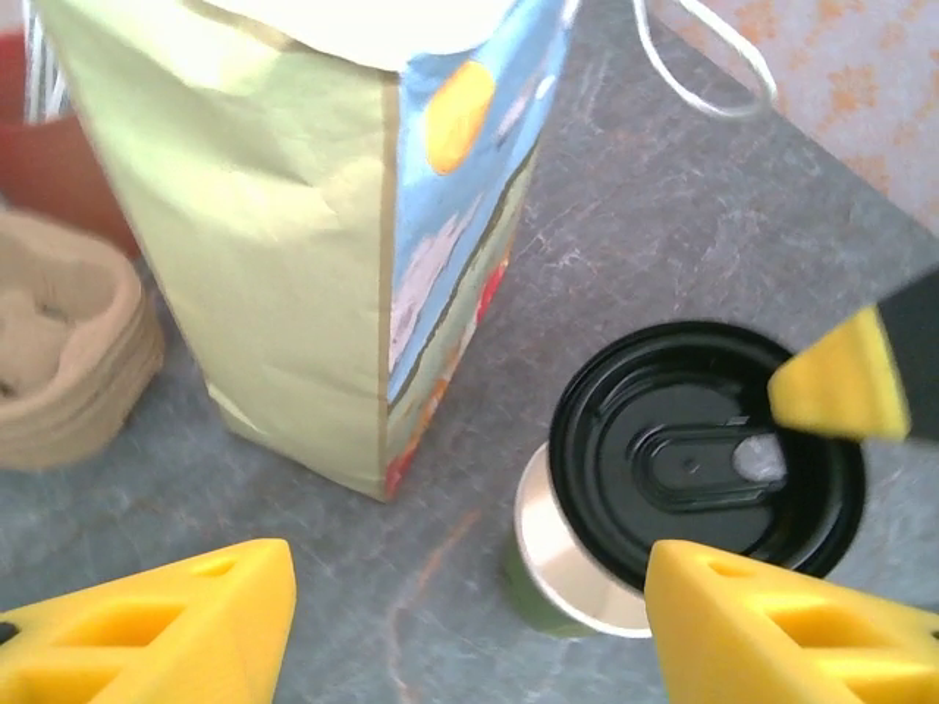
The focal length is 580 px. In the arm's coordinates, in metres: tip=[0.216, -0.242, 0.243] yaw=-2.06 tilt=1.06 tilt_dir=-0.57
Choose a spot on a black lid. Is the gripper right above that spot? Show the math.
Black lid: pixel (690, 455)
Spot straight below the gripper: (406, 690)
Error right in the picture ≈ 0.081 m
Error up in the picture ≈ 0.053 m
Picture right, in the arm's axes = (cos(yaw), sin(yaw)) = (cos(-2.06), sin(-2.06)) = (-0.470, -0.883)
Picture up, in the arm's axes = (-sin(yaw), cos(yaw)) = (0.883, -0.470)
Move = error right · picture right + error up · picture up = 0.081 · (-0.470, -0.883) + 0.053 · (0.883, -0.470) = (0.009, -0.096) m
Target = tip + move = (0.216, -0.242) + (0.009, -0.096) = (0.225, -0.338) m
Distance to move = √(0.009² + (-0.096)²) = 0.096 m
Lined up (within 0.02 m)? 0.096 ≥ 0.02, so no
